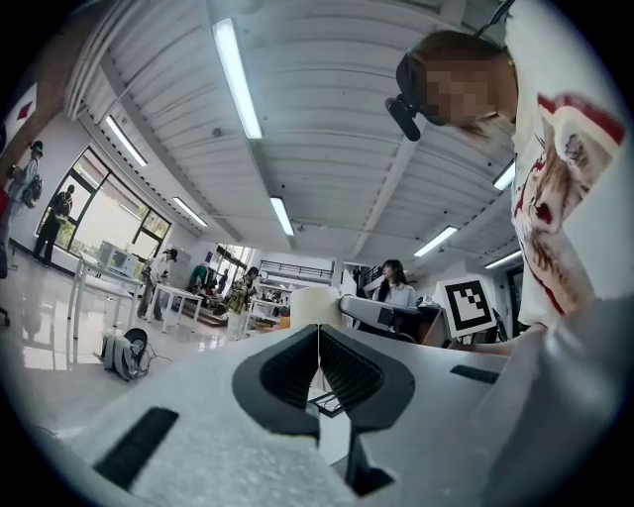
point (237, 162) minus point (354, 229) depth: -1.1m
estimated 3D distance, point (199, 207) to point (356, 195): 4.0m
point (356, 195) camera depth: 2.5m
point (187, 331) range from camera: 2.3m
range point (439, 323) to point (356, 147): 2.1m
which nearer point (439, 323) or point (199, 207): point (439, 323)
